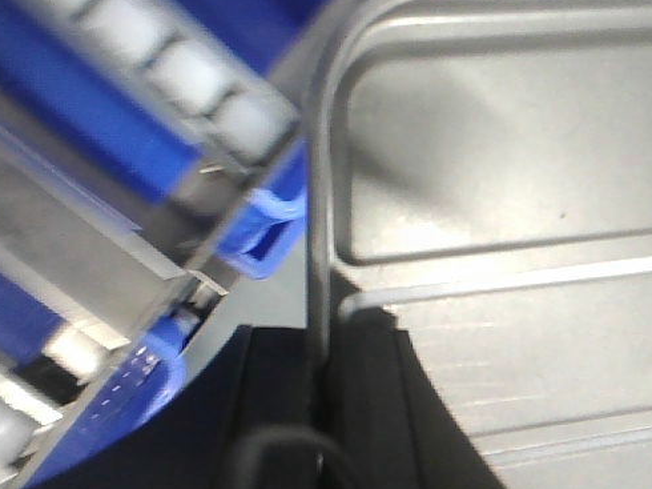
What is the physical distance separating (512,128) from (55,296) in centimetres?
22.5

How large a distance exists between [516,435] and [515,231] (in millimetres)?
51

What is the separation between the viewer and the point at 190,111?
1.024 feet

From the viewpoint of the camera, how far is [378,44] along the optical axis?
12.1cm

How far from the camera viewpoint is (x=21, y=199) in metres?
0.284

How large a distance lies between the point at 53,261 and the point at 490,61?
223mm

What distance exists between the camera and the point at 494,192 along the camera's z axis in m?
0.134

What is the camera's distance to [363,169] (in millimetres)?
129

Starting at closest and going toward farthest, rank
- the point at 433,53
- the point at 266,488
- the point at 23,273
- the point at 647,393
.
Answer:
the point at 266,488
the point at 433,53
the point at 647,393
the point at 23,273

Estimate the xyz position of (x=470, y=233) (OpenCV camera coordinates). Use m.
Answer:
(0.029, -0.002, 0.135)

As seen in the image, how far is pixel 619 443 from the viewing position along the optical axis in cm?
16.5

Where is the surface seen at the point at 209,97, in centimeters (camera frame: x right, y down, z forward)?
(-5.7, -7.1, 31.5)

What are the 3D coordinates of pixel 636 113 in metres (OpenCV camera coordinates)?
(0.065, -0.027, 0.139)

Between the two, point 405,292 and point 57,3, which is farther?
point 57,3

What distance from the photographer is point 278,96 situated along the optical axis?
332 mm

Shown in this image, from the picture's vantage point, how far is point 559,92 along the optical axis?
0.437ft

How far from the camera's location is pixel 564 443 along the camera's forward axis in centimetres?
16.0

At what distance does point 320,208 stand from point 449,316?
1.52 inches

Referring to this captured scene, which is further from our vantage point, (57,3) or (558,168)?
(57,3)

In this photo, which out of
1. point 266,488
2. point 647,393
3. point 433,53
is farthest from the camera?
point 647,393

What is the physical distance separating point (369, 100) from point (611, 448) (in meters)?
0.107

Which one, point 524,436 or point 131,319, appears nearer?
point 524,436
